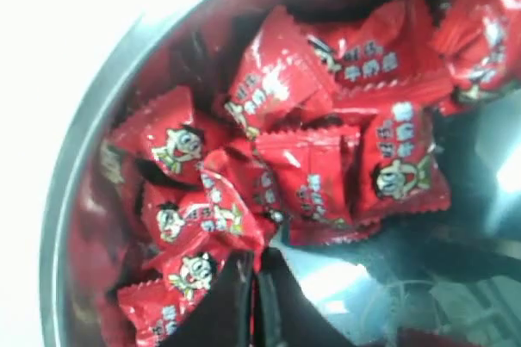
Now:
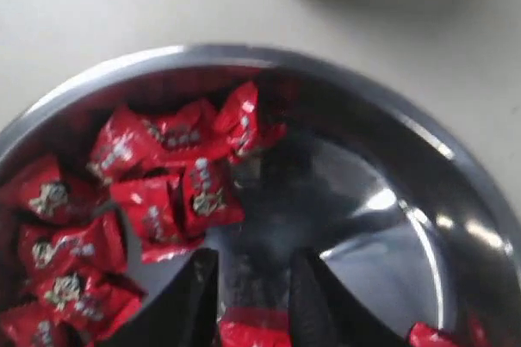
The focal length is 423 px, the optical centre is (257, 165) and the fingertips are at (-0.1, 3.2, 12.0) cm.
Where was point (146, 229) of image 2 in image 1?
[301, 204]
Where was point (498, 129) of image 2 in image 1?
out of view
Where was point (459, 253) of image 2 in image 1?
out of view
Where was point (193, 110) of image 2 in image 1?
[392, 15]
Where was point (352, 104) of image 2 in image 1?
out of view
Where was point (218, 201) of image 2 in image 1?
[418, 176]
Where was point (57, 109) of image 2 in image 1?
[185, 13]
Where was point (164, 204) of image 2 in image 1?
[333, 172]
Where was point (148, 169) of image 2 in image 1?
[313, 116]
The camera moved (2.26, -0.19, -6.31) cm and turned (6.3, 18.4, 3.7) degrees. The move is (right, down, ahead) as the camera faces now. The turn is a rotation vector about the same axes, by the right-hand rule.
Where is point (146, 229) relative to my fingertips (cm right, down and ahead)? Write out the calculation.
In image 1: (301, 204)
Lens distortion: small
Without the rotation = (301, 204) rotated by (-6.3, -18.4, -3.7) degrees = (167, 255)
Parallax in y = 255 - 229 = 26 px
Pixels from centre = 255 - 165 = 90 px
Depth = (focal length · move down - pixels from centre · move ahead) / parallax = (423 · (-0.19) - 90 · (-6.31)) / 26 = (-80.37 - (-567.9)) / 26 = 487.53 / 26 = 18.8 cm
Right of the camera = (x - centre x) · depth / focal length = (146 - 257) · 18.8 / 423 = -4.9 cm
Down from the camera = (y - centre y) · depth / focal length = (229 - 165) · 18.8 / 423 = 2.8 cm
From the fingertips = (right, down, depth) - fingertips = (-4.9, 2.8, 18.8) - (-0.1, 3.2, 12.0) = (-4.8, -0.4, 6.8) cm
Is that point where the fingertips would close? no
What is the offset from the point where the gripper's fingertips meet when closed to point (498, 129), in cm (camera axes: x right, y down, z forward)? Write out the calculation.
In image 1: out of view, so can't triangulate
Depth ≈ 18.7 cm
Right of the camera ≈ 10.5 cm
Down from the camera ≈ -1.6 cm
From the fingertips = (right, down, depth) - fingertips = (10.5, -1.6, 18.7) - (-0.1, 3.2, 12.0) = (10.6, -4.8, 6.7) cm
Is that point where the fingertips would close? no
